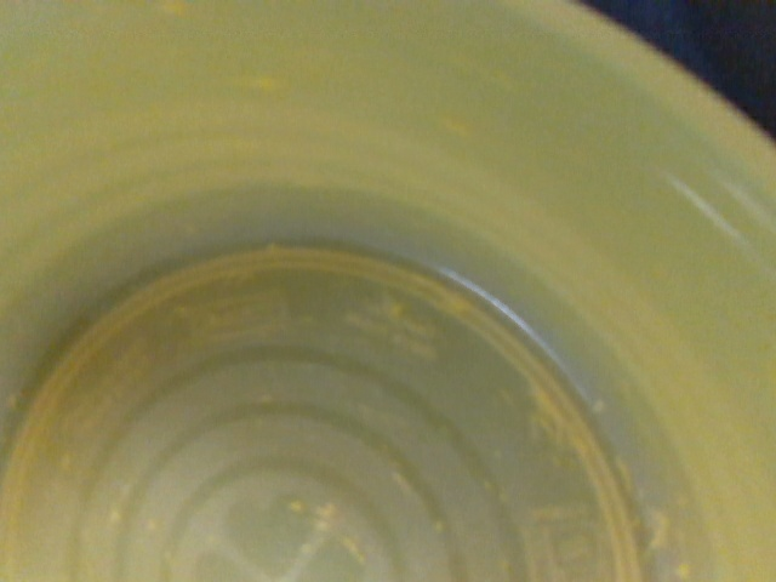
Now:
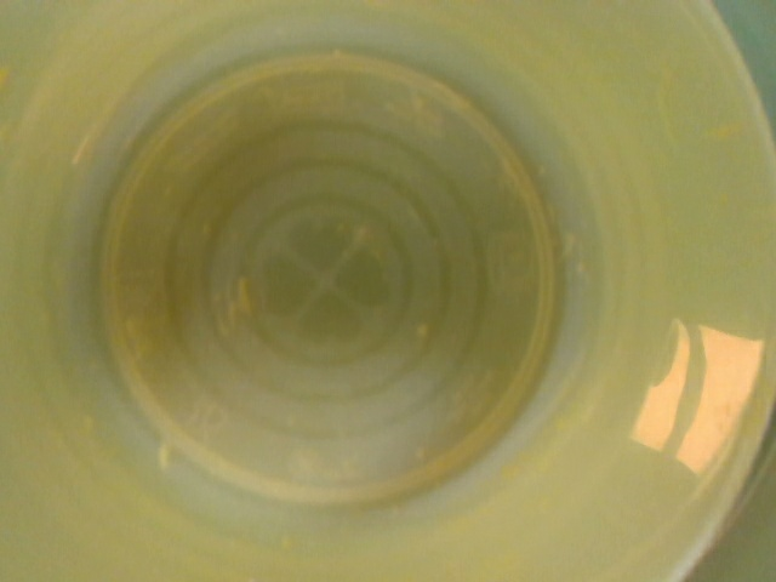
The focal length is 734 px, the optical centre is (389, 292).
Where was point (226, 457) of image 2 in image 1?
out of view
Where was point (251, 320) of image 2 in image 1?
out of view
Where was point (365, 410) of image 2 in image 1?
out of view
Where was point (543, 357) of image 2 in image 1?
out of view
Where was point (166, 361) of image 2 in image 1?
out of view
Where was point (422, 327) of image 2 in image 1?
out of view
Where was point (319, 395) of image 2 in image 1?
out of view
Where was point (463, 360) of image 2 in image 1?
out of view
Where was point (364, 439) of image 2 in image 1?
out of view
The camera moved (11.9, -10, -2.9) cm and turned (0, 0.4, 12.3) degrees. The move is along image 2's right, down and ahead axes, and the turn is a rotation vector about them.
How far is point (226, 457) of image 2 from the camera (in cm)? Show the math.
Match in image 1: out of view, so can't triangulate
Estimated depth ≈ 13.6 cm
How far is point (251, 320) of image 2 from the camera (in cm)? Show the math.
Match in image 1: out of view, so can't triangulate
Estimated depth ≈ 13.4 cm
